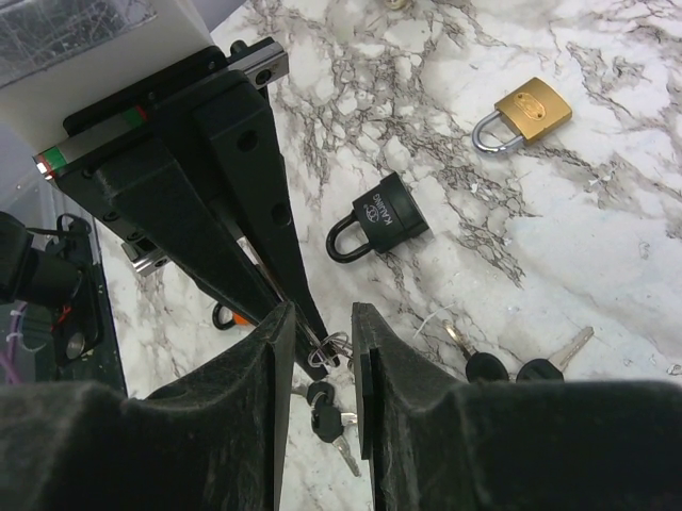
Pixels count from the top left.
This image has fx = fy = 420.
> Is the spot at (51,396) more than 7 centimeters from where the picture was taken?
no
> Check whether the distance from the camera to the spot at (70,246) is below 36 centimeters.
no
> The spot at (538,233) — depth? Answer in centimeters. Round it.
31 centimeters from the camera.
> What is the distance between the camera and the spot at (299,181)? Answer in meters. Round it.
Roughly 0.43 meters from the viewpoint.
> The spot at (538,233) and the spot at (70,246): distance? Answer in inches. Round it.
Just about 22 inches.
